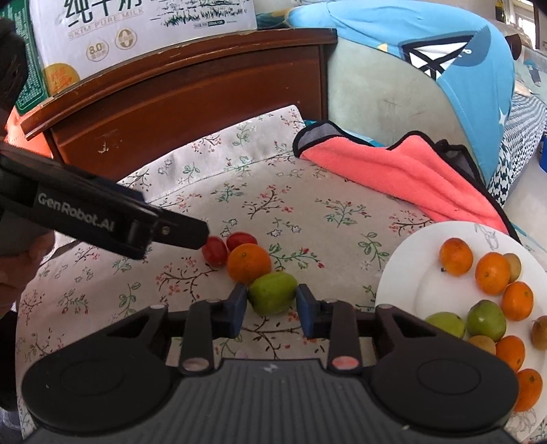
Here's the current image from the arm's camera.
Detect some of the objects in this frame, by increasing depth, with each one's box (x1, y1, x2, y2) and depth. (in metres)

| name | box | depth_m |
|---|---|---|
| small orange fruit | [439, 238, 473, 277] | 0.155 |
| white plate | [376, 221, 547, 441] | 0.166 |
| small orange fruit | [227, 244, 271, 285] | 0.181 |
| red cherry tomato | [201, 236, 228, 268] | 0.204 |
| red cherry tomato | [226, 232, 258, 252] | 0.213 |
| pink cloth | [301, 135, 508, 234] | 0.240 |

